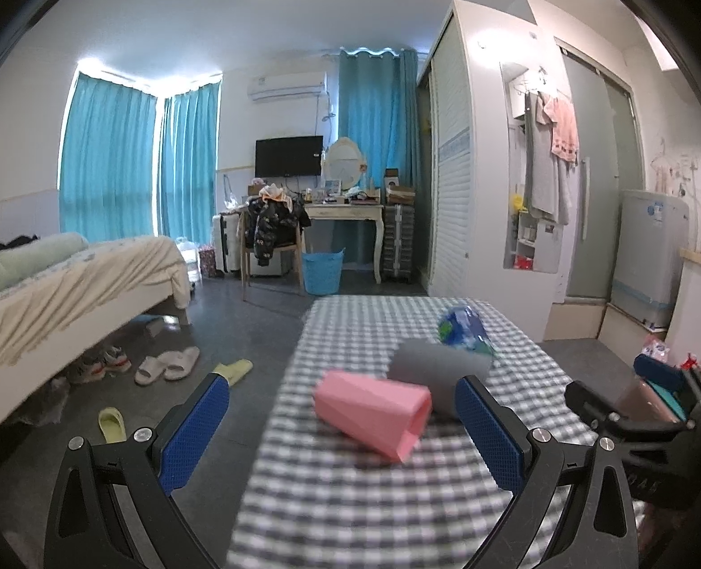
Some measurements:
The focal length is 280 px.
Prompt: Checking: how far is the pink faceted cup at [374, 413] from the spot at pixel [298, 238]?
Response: 1880 mm

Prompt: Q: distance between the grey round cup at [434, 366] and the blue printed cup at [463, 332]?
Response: 81 mm

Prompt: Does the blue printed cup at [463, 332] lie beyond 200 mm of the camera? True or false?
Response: true

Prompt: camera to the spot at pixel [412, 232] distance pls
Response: 2358 mm

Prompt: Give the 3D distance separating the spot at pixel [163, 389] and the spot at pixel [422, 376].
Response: 1163 mm

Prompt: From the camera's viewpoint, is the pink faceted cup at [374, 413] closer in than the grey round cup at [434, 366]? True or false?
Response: true

